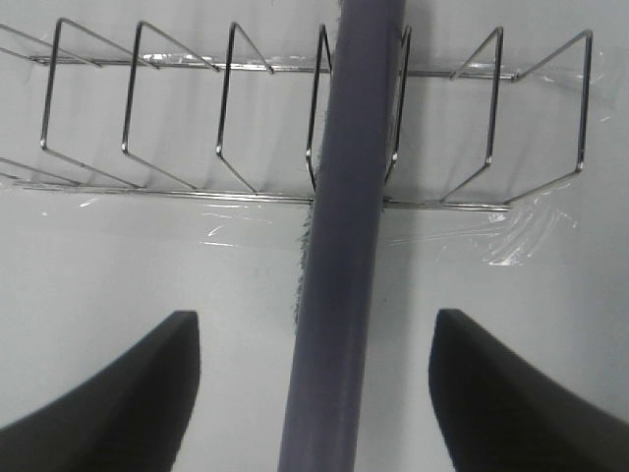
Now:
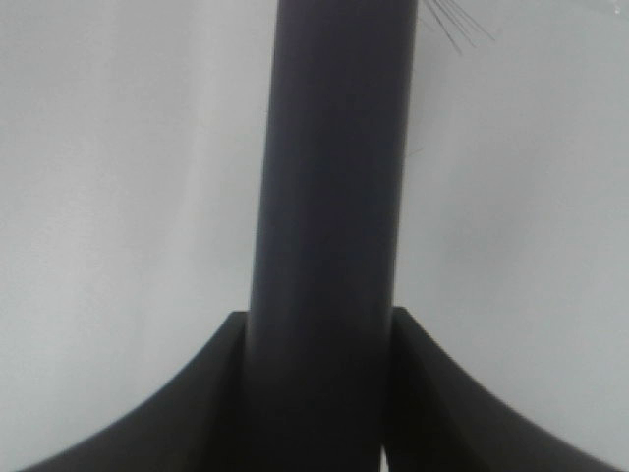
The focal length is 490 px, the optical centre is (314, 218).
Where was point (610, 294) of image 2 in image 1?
out of view
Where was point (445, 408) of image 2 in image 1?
on the gripper
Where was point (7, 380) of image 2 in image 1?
out of view
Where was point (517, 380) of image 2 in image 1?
out of view
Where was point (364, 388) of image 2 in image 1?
moved
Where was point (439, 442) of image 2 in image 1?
on the gripper
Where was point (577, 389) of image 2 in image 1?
out of view
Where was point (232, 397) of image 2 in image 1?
on the gripper
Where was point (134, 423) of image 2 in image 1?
on the gripper
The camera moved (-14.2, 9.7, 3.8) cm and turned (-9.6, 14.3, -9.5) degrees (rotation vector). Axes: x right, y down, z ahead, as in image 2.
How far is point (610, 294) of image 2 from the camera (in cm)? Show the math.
Same point in image 1: out of view, so can't triangulate
Depth ≈ 30.2 cm
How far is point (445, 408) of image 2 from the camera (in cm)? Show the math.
Same point in image 1: it moves with the camera, so can't triangulate
Depth ≈ 7.7 cm
